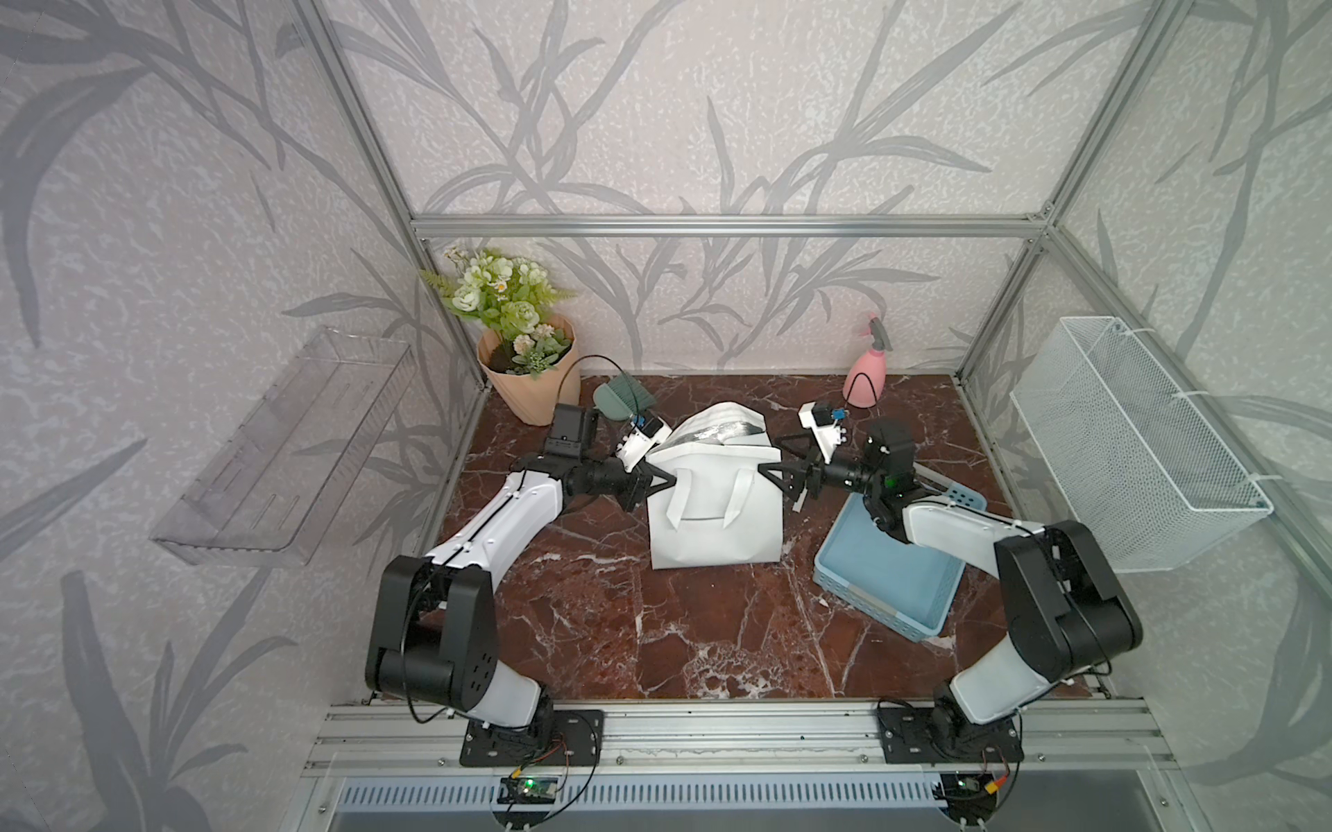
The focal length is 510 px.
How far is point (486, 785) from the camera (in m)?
0.716
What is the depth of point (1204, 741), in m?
0.694
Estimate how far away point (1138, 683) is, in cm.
79.1
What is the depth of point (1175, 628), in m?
0.734
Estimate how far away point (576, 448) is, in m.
0.700
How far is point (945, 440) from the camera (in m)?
1.115
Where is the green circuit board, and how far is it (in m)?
(513, 790), 0.714 m
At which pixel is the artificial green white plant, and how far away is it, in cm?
(527, 343), 101.2 cm
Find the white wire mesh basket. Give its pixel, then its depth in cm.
(1131, 457), 64.9 cm
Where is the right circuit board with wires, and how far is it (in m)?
(975, 793), 0.726 m
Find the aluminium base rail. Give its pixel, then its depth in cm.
(667, 760), 74.1 cm
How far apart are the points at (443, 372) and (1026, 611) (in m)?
1.124
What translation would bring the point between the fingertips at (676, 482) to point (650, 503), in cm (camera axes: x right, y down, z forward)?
-4.2, 3.3, -0.6
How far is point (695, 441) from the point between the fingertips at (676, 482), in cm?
7.5
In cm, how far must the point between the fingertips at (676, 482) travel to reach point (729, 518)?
10.6
